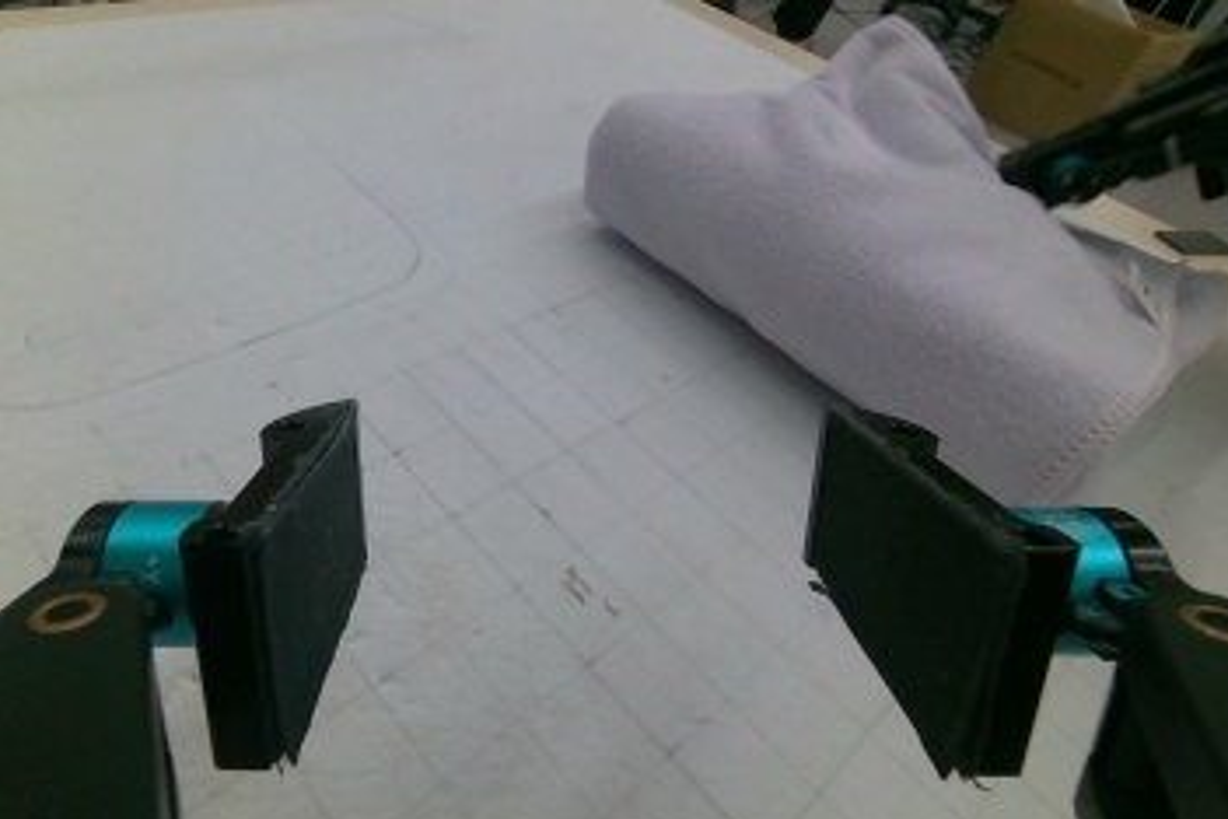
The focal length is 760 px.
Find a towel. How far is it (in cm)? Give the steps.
Position in the image: (893, 246)
Edge pixels: (719, 95), (1149, 408)
Apparent span = sqrt((1149 - 719)^2 + (408 - 95)^2) = 532 px
Actual span: about 15.3 cm
Depth = focal length * actual span / apparent span = 760 * 15.3 / 532 = 21.9 cm
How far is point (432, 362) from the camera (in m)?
0.221
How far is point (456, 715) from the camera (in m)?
0.150
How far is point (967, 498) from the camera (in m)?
0.078
